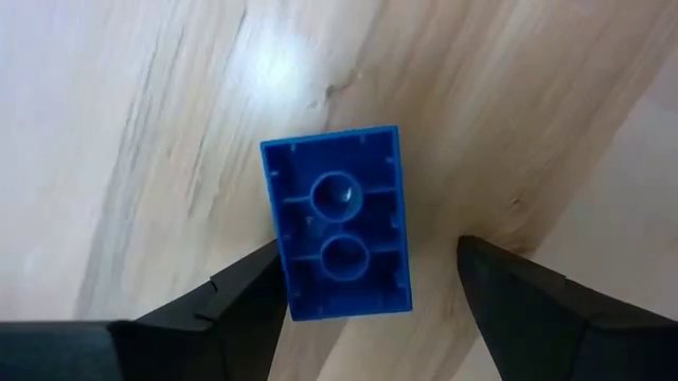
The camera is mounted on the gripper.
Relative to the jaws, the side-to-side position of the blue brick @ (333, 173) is 1.2 centimetres left.
